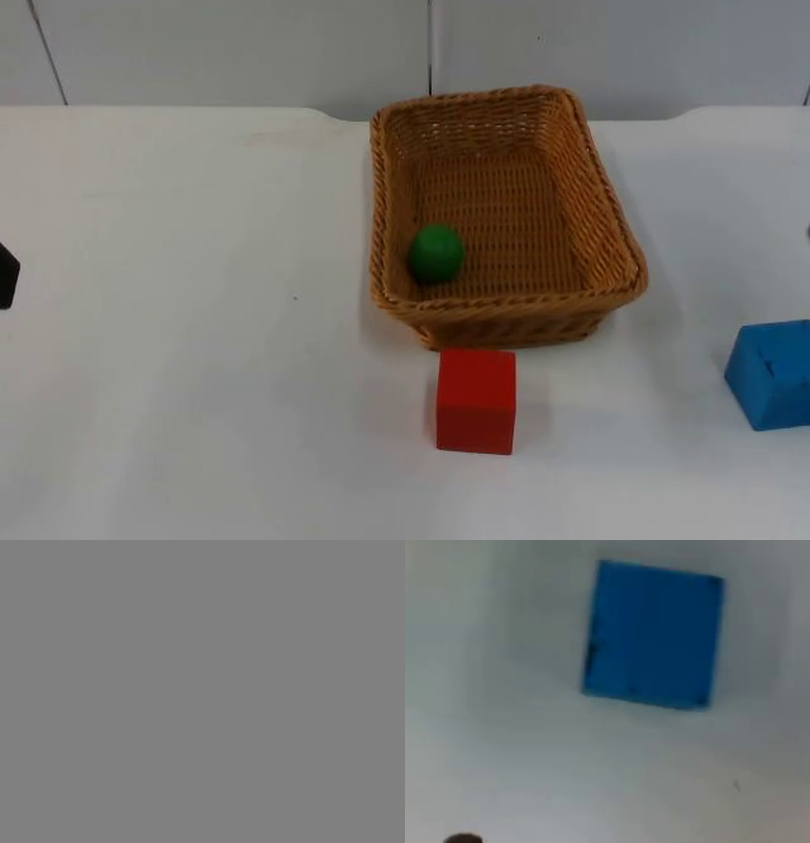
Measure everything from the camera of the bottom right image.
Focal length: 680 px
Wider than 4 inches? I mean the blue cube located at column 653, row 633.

No

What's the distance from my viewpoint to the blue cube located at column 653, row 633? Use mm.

Estimated at 262 millimeters.

